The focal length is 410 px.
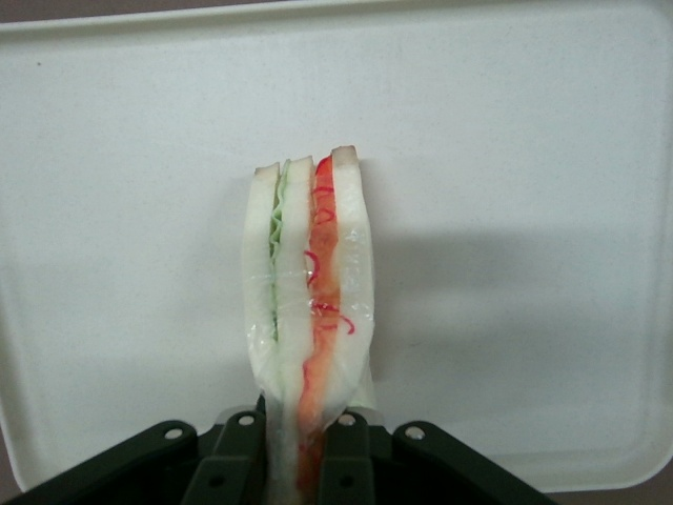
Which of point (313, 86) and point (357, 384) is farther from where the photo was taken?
point (313, 86)

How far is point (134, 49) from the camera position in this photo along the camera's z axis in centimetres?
19.9

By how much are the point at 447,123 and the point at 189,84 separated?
0.427 ft

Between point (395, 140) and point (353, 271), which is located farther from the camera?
point (395, 140)

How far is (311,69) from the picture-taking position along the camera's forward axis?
20.0cm

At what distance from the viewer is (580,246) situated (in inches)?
8.53

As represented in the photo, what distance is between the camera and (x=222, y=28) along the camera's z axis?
0.646 ft

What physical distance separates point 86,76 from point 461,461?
23.2cm

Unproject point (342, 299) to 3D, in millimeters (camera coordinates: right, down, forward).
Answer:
(1, 13, 132)

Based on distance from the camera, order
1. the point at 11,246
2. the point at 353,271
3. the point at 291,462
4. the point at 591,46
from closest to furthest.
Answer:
1. the point at 291,462
2. the point at 353,271
3. the point at 591,46
4. the point at 11,246

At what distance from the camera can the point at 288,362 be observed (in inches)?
4.91

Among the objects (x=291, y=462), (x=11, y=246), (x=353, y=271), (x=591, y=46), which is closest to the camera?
(x=291, y=462)

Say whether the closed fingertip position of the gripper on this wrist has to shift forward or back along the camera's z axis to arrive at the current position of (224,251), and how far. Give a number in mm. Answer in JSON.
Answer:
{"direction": "forward", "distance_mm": 55}

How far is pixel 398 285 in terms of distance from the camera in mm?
221

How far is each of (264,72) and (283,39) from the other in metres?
0.018

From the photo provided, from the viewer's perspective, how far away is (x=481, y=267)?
219 millimetres

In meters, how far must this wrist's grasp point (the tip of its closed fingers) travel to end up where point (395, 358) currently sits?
0.080

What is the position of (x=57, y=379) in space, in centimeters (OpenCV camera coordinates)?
(-16.3, 7.0, 23.4)

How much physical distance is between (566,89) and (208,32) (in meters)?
0.178

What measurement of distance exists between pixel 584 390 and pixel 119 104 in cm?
29.6

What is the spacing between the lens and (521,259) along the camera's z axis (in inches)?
8.59

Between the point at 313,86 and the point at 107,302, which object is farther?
the point at 107,302

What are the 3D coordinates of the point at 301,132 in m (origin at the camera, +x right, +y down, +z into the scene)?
(-0.019, -0.064, 0.206)

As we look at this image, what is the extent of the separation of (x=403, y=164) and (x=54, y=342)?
21.8 cm

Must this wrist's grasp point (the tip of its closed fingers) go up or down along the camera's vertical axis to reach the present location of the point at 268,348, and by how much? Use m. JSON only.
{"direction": "up", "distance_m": 0.024}

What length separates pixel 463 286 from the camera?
0.221m

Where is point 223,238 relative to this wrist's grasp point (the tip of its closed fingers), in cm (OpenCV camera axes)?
(-5.0, -6.3, 5.4)
